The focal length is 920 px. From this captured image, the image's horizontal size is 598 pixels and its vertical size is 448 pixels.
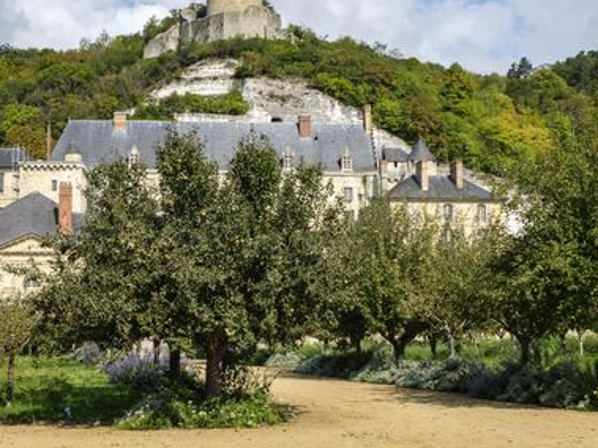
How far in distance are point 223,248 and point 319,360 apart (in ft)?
63.7

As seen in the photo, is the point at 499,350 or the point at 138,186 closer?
the point at 138,186

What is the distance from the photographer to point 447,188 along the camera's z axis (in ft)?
203

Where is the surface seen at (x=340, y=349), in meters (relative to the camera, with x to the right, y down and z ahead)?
(1.65, 5.05, 37.16)

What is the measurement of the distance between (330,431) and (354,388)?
432 inches

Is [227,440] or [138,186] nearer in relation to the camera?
[227,440]

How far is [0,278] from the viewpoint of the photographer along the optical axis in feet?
153

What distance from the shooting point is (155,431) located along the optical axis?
18.7 meters

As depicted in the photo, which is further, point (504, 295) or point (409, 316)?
point (409, 316)

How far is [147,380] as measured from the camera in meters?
24.2

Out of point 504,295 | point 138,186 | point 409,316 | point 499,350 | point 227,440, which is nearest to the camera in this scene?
point 227,440

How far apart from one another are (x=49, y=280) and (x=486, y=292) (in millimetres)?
12062

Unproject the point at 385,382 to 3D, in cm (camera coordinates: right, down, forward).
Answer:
(298, 543, 3166)

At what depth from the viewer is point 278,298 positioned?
755 inches

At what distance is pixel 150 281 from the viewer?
61.1ft

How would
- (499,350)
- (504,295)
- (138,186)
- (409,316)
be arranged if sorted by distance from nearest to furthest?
(138,186)
(504,295)
(409,316)
(499,350)

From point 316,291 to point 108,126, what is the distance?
4857 centimetres

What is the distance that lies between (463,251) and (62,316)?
16.6 meters

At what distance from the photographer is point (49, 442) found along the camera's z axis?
17.2 metres

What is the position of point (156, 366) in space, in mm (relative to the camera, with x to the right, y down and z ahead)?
(-3940, 3958, 25593)

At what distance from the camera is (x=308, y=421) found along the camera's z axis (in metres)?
20.0

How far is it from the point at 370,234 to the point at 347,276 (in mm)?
12823

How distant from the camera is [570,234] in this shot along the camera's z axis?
2186 cm
